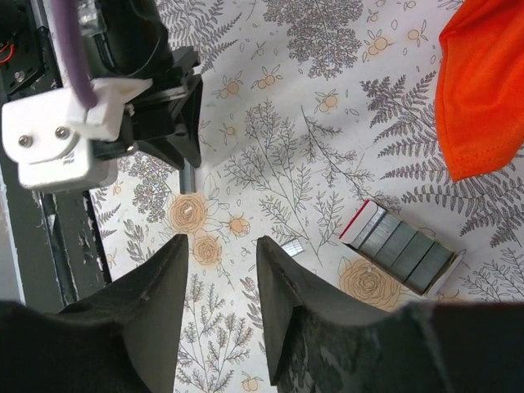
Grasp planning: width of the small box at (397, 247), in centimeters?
3.8
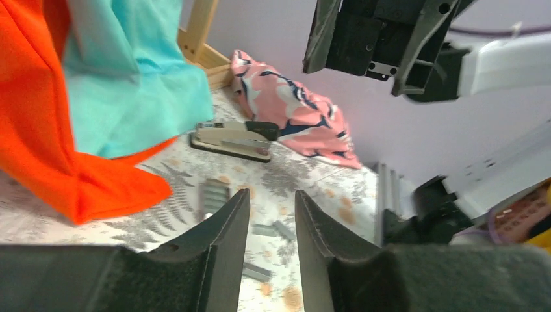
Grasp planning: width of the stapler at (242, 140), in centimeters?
6.0
